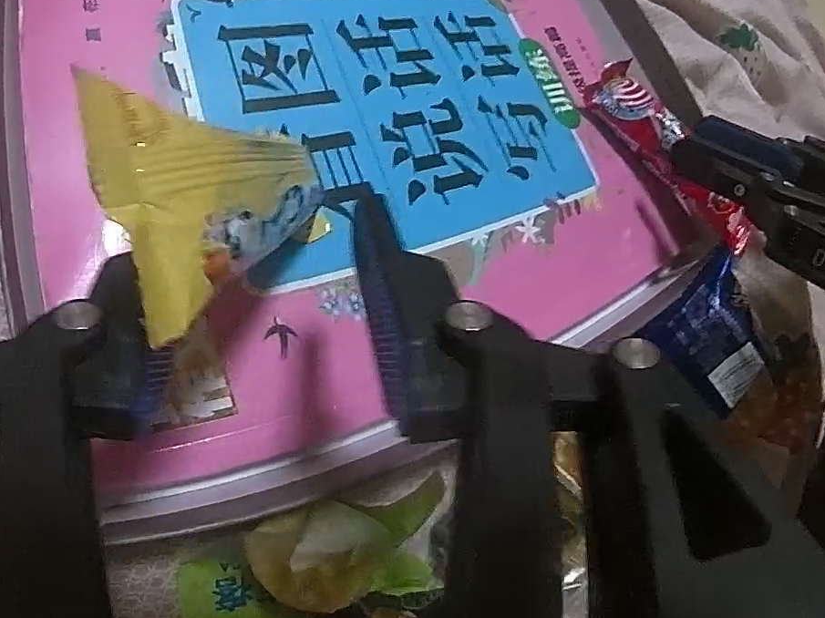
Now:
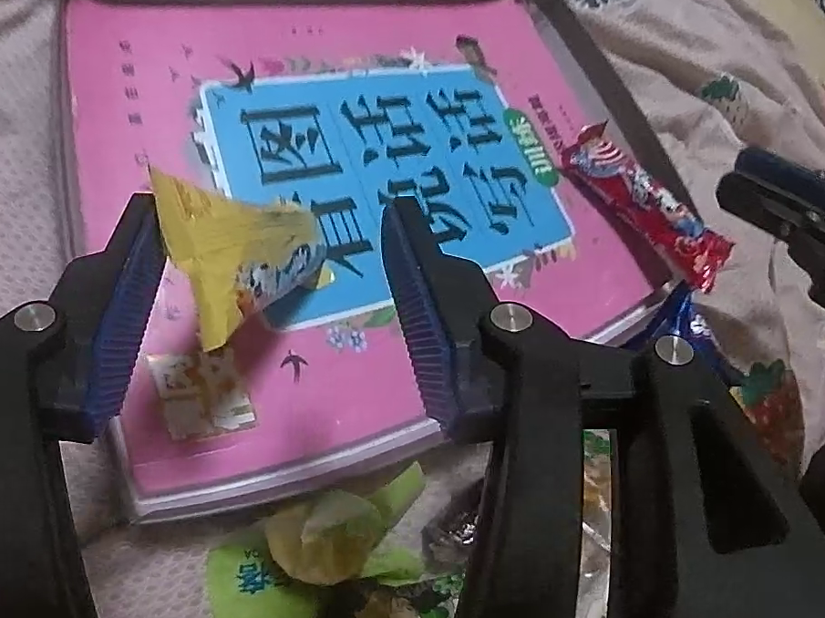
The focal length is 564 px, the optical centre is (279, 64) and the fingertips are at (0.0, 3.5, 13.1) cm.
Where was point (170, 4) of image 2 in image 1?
out of view
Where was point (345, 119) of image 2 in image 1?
[342, 41]
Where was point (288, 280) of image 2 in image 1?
[277, 232]
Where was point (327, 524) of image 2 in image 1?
[327, 550]
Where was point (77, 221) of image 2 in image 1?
[15, 155]
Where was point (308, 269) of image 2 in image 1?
[300, 217]
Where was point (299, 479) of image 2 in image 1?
[288, 482]
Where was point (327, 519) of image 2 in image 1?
[327, 544]
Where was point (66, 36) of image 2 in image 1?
out of view
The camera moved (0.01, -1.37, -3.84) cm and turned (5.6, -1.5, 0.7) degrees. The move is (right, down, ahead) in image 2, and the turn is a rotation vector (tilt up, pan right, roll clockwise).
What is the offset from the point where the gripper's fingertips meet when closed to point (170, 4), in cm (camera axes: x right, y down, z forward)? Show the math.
Match in image 1: out of view, so can't triangulate
Depth by eye ~ 27.6 cm
Right of the camera = (x - centre x) * depth / focal length = (170 - 279) * 27.6 / 564 = -5.3 cm
Down from the camera = (y - centre y) * depth / focal length = (4 - 64) * 27.6 / 564 = -2.9 cm
Offset = (right, down, depth) - fingertips = (-5.3, -2.9, 27.6) - (0.0, 3.5, 13.1) = (-5.3, -6.4, 14.5) cm
If I closed now, would that point be between the fingertips? no
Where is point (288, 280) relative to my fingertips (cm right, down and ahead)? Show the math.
Match in image 1: (277, 232)
Lens distortion: too large to triangulate
Depth by eye ~ 17.6 cm
Right of the camera ~ 0.3 cm
Down from the camera ~ 7.1 cm
Offset = (right, down, depth) - fingertips = (0.3, 7.1, 17.6) - (0.0, 3.5, 13.1) = (0.3, 3.6, 4.5) cm
If I closed now, would that point be between the fingertips? no
